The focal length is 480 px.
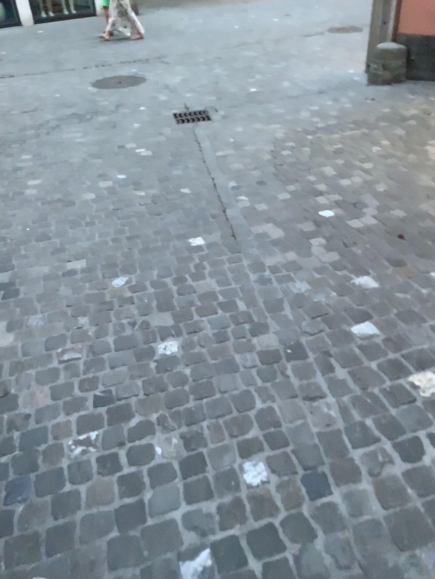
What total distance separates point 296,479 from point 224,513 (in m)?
0.25

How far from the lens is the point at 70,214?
128 inches

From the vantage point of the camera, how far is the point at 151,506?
1.41 metres

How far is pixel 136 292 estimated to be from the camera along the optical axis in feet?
7.84

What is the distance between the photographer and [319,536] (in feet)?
4.32

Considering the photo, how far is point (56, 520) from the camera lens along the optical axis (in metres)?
1.40

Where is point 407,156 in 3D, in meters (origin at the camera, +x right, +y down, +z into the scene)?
(1.48, -0.98, 3.69)

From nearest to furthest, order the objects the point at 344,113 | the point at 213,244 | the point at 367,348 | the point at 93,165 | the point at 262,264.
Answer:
the point at 367,348 → the point at 262,264 → the point at 213,244 → the point at 93,165 → the point at 344,113

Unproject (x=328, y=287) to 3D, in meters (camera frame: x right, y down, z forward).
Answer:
(0.54, 0.02, 2.32)

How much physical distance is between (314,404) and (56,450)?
906 mm

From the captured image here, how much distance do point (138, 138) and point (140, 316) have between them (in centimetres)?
295

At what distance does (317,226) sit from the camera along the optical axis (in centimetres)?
286

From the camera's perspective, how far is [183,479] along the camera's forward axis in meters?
1.49

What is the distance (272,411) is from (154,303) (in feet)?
2.83

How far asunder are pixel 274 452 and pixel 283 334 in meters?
0.61

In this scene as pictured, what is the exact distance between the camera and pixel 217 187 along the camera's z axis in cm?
350

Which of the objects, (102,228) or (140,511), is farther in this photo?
(102,228)

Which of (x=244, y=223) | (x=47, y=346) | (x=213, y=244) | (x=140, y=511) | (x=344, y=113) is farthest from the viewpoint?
(x=344, y=113)

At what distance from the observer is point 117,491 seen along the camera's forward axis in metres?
1.47

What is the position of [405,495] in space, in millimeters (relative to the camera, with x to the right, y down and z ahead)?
(553, 622, 1399)

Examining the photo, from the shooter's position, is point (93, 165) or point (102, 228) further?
point (93, 165)

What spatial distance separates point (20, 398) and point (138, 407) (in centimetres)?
47
